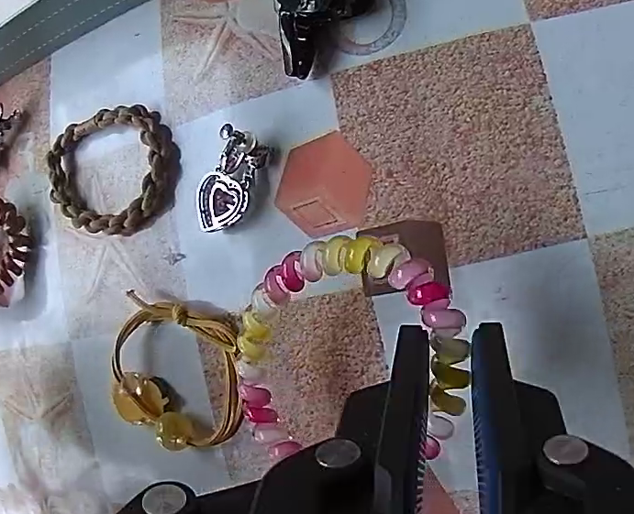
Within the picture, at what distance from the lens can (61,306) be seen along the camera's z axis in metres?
0.213

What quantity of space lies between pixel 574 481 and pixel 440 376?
2.51 inches

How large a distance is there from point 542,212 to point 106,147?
0.158 m

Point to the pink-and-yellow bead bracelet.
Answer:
(350, 260)

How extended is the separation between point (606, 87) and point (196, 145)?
0.437 feet

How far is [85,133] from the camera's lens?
8.11 inches

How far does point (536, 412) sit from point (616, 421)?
7.4 cm

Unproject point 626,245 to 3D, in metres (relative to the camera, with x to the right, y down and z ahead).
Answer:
(0.084, -0.002, 0.137)

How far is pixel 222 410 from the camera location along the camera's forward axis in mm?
184

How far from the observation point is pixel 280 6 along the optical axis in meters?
0.160

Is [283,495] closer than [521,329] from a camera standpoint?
Yes

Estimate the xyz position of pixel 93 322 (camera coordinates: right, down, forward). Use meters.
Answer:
(-0.087, 0.026, 0.206)

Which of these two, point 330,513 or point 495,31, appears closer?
point 330,513

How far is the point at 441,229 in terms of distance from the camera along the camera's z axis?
15.7 centimetres

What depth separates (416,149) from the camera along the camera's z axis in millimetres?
160

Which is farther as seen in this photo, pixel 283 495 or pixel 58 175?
pixel 58 175

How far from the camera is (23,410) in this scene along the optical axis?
0.224 m

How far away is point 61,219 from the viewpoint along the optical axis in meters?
0.214
